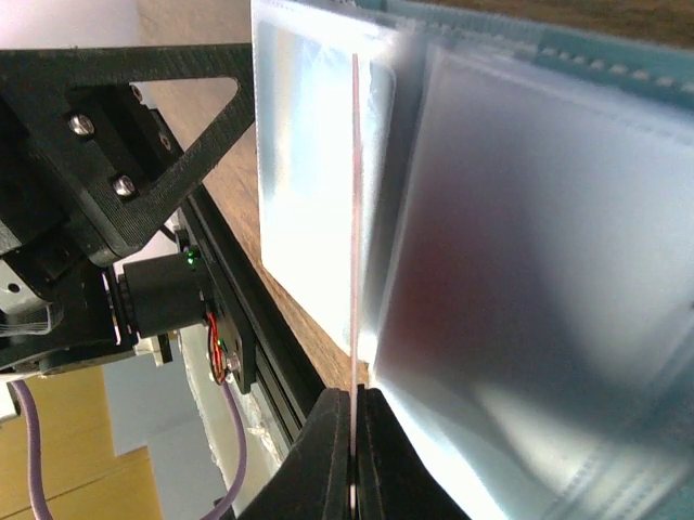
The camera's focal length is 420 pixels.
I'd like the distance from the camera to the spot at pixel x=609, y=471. 7.4 cm.
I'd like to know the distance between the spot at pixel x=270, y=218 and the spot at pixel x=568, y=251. 10.6 cm.
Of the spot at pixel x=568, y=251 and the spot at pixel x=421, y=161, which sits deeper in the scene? The spot at pixel x=421, y=161.
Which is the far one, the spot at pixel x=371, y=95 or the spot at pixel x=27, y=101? The spot at pixel x=27, y=101.
